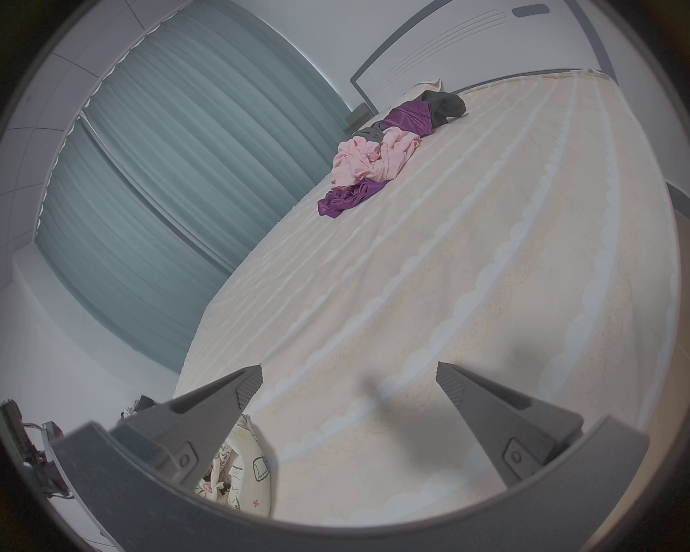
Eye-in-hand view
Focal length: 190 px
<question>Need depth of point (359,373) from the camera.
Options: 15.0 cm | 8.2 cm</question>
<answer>15.0 cm</answer>
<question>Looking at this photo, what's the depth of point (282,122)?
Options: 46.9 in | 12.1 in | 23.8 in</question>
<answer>46.9 in</answer>
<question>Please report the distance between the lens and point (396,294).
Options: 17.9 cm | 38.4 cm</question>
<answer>17.9 cm</answer>
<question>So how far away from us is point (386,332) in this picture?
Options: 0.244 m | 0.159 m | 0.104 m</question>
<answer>0.159 m</answer>
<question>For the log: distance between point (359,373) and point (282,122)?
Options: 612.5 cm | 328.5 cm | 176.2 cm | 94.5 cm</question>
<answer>176.2 cm</answer>
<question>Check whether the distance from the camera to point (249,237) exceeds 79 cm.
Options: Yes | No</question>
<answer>Yes</answer>
